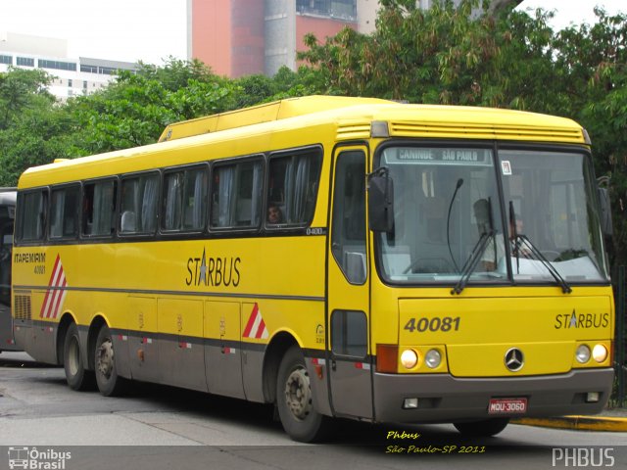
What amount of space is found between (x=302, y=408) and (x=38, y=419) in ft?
11.7

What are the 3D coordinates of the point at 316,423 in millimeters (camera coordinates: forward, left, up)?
(11523, -33, -1793)

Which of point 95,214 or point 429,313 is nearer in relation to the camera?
point 429,313

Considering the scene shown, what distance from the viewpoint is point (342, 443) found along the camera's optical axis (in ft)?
38.8

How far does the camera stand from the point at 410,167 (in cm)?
1082

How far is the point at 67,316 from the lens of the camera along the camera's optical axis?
18.1 metres

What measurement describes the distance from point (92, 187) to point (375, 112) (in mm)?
7684

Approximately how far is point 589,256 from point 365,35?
46.1 ft

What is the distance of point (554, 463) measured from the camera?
10508 millimetres

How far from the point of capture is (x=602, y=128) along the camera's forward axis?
20.0m

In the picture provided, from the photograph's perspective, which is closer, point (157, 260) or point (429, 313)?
point (429, 313)

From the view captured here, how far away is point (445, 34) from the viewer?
77.3ft

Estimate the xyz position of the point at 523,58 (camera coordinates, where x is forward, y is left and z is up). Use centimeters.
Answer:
(2302, -399, 336)

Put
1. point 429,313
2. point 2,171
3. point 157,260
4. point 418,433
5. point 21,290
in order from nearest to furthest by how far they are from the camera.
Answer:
point 429,313 → point 418,433 → point 157,260 → point 21,290 → point 2,171

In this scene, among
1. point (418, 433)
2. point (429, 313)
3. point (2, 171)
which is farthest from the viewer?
point (2, 171)

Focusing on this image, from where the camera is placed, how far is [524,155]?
37.0ft

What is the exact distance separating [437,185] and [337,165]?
1039mm

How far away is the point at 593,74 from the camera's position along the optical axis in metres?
21.2

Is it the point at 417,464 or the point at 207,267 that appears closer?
the point at 417,464

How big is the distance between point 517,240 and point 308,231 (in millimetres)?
2048

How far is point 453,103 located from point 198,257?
996 cm

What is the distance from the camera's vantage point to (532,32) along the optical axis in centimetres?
2244

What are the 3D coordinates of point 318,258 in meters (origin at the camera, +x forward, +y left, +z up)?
(11.45, -0.05, -0.23)
